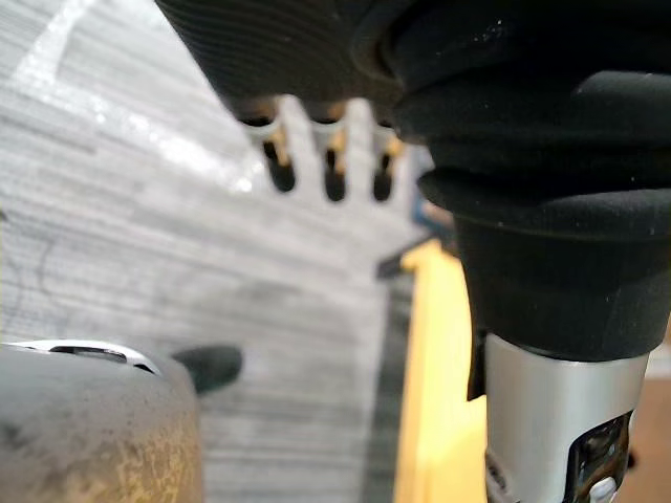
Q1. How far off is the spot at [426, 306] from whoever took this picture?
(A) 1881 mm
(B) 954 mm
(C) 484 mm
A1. C

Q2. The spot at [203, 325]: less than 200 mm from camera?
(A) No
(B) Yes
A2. A

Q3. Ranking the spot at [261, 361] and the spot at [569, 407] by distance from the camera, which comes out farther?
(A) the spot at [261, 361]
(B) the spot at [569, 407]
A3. A

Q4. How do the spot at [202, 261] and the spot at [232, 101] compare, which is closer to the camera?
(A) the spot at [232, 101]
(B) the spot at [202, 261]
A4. A

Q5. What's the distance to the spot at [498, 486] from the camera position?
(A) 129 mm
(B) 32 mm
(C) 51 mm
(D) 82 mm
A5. D

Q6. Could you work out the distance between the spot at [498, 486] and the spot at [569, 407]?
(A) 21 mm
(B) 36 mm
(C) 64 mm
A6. B

